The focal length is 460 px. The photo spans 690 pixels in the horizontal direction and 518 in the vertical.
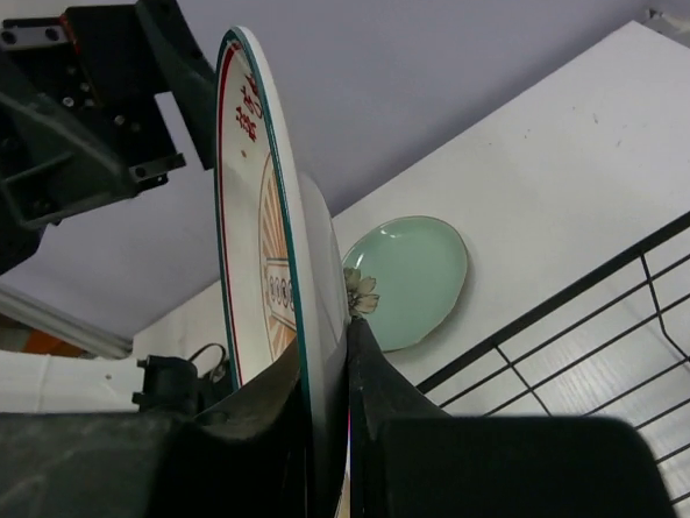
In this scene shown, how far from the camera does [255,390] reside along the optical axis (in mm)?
87

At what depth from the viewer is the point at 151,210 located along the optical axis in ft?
2.390

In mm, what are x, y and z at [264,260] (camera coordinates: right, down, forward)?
(-40, 1, 230)

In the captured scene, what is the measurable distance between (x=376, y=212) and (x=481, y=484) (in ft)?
2.194

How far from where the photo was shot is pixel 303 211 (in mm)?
108

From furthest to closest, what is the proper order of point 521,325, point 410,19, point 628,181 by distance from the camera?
point 410,19 > point 628,181 > point 521,325

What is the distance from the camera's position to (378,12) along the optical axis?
1.905 ft

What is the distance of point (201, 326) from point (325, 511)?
0.742 m

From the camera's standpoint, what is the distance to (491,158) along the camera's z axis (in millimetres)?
616

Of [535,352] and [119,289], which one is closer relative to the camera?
[535,352]

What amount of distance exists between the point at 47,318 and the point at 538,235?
0.792m

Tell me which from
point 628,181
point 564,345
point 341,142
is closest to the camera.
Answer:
point 564,345

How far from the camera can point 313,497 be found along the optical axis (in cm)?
9.2

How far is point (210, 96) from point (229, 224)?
0.230 feet

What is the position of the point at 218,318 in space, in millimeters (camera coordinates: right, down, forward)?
(-214, 100, 778)

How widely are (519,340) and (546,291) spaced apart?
0.059 metres

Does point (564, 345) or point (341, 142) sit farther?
point (341, 142)

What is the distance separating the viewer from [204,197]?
0.726 meters

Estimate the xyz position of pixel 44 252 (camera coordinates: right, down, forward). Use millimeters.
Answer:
(-486, -11, 749)

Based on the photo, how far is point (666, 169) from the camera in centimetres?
46.9

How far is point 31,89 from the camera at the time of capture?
20.6 cm

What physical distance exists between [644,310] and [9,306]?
89.1 centimetres

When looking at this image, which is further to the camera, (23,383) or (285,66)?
(285,66)
